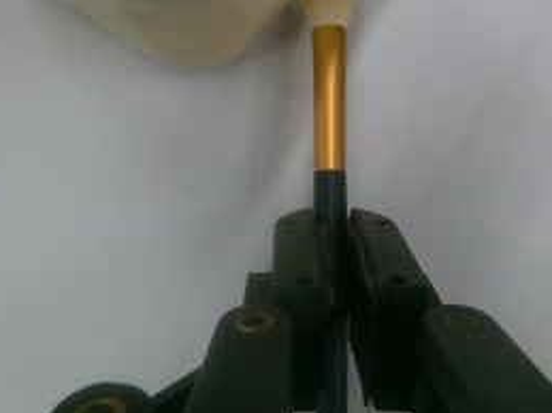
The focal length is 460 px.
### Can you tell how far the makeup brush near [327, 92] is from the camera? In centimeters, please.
9

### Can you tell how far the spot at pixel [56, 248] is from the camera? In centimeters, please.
12

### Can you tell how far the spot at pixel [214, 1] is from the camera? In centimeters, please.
9

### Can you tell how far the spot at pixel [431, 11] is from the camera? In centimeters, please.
13

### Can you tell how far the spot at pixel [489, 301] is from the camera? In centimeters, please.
13

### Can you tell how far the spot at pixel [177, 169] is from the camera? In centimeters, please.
12

